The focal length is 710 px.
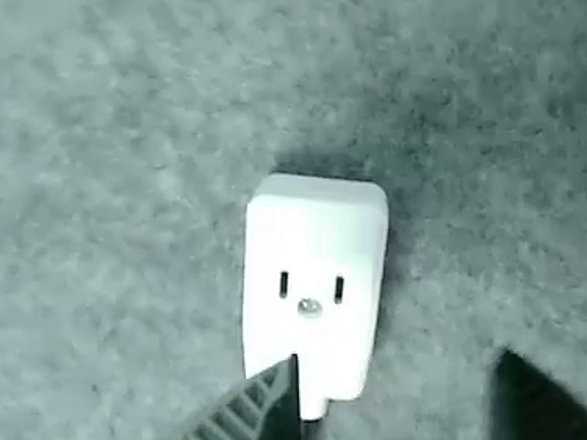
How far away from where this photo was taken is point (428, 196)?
0.551 ft

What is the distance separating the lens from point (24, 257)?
18.4 cm

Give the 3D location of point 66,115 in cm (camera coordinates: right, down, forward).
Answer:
(-5.3, -2.4, 17.4)

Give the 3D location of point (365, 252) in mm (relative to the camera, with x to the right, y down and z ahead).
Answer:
(15, 7, 151)

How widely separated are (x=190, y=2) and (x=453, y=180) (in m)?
0.072

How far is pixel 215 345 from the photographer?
0.605ft

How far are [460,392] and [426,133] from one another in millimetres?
68

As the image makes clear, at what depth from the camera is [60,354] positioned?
19.0 centimetres

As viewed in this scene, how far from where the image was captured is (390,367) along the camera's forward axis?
18.1cm

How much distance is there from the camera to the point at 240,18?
0.163 metres

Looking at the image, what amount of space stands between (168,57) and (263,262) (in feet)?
0.173

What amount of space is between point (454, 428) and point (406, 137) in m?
0.079

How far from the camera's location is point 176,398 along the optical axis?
0.623 ft

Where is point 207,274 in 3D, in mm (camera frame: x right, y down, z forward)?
(-21, 14, 180)

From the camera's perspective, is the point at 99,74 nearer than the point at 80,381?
Yes

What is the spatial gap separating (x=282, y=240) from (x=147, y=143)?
0.044m

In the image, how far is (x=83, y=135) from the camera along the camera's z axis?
17.5 cm

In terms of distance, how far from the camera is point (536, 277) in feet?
0.556

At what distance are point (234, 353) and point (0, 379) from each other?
0.062 metres

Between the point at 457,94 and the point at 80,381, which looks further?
the point at 80,381

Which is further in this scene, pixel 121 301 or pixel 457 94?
pixel 121 301
